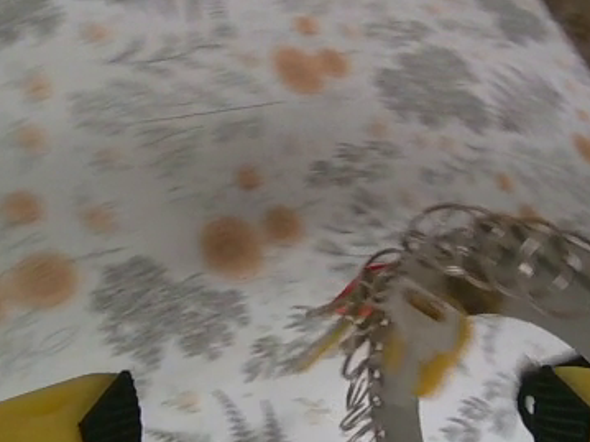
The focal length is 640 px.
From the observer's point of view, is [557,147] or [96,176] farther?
[557,147]

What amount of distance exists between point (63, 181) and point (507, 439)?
1.044ft

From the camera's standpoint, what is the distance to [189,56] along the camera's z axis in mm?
435

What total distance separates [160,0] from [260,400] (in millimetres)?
279

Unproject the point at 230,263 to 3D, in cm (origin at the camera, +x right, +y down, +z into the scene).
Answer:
(-3.7, 2.4, 37.7)

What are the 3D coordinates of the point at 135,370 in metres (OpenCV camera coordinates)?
(-0.077, 0.072, 0.321)

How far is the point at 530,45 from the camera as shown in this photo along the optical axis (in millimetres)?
726

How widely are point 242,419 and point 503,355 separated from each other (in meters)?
0.213

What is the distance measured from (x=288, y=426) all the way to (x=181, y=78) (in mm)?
228

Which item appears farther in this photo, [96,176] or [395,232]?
[395,232]

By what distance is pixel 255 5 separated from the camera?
0.499 meters

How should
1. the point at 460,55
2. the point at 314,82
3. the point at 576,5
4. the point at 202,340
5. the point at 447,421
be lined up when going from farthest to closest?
the point at 576,5
the point at 460,55
the point at 314,82
the point at 447,421
the point at 202,340

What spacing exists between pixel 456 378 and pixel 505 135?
273 mm

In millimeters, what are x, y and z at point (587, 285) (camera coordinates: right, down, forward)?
(72, 16, 156)

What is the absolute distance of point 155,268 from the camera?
1.151 feet

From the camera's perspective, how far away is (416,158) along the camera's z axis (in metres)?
0.512

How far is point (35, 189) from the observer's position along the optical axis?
336mm

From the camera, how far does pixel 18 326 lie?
30.2cm

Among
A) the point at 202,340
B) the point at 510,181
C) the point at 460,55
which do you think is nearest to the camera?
the point at 202,340

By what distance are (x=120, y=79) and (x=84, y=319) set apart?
155 mm

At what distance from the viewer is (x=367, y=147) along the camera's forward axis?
1.602 feet

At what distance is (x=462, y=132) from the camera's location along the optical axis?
22.25 inches

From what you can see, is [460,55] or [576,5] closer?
[460,55]
